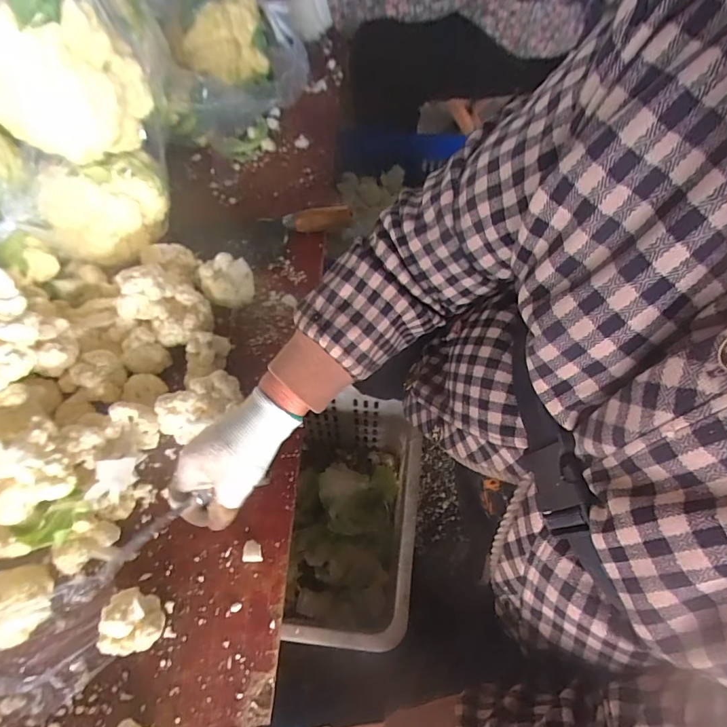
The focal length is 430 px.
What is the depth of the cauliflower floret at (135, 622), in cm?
40.3
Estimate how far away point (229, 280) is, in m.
0.559
